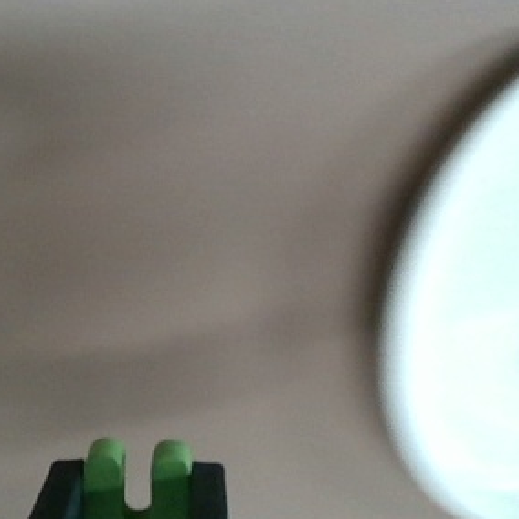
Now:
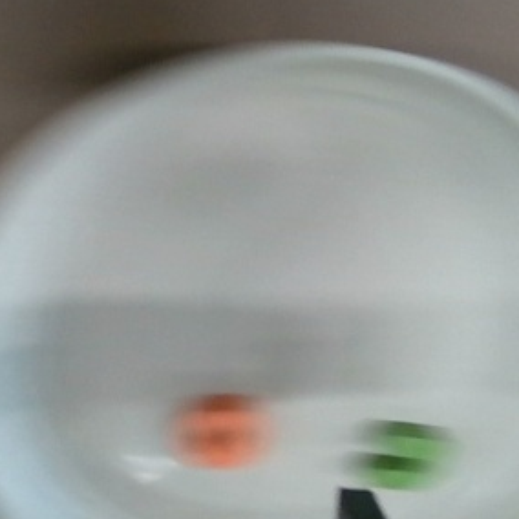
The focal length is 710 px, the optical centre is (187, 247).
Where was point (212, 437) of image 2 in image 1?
out of view
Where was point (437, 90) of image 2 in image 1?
out of view
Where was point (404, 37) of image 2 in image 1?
out of view
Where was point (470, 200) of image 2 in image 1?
out of view
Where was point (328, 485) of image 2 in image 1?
out of view
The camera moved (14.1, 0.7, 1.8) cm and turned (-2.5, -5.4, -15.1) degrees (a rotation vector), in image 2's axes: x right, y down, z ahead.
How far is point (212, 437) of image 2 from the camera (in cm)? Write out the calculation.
Match in image 1: out of view, so can't triangulate
Estimated depth ≈ 22.9 cm
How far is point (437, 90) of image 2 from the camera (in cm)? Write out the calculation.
Match in image 1: out of view, so can't triangulate
Estimated depth ≈ 17.6 cm
